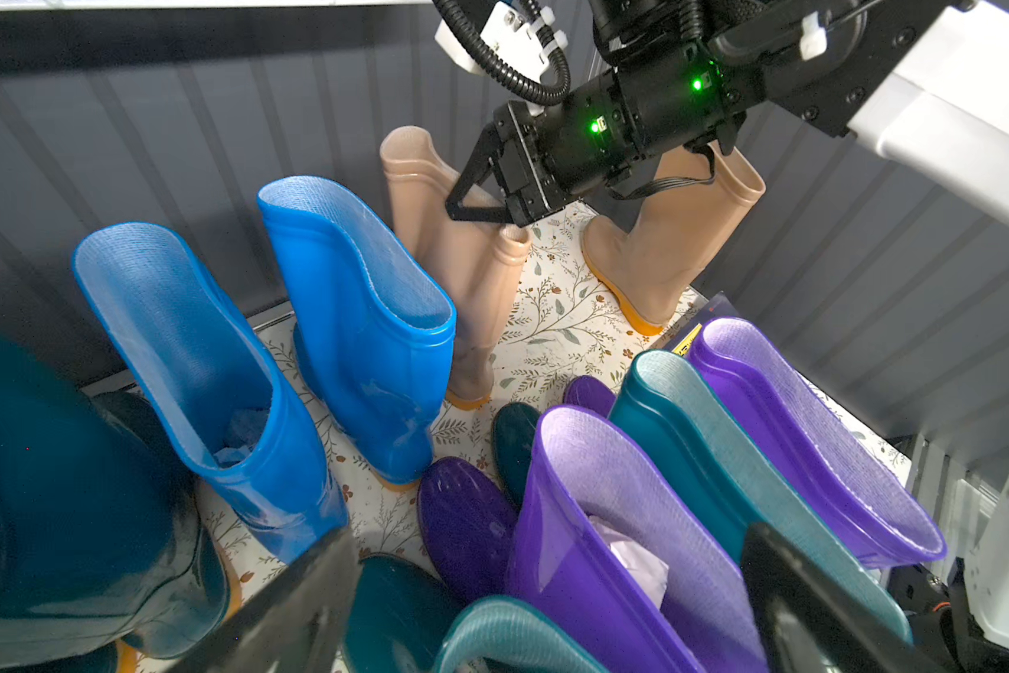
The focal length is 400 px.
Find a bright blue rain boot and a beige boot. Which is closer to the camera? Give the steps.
Bright blue rain boot: pixel (284, 472), depth: about 20.0 cm
Beige boot: pixel (646, 263), depth: about 56.6 cm
Comparison: 20.0 < 56.6
Closer: bright blue rain boot
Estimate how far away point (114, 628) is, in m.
0.204
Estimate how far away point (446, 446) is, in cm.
45.5
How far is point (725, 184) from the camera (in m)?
0.426
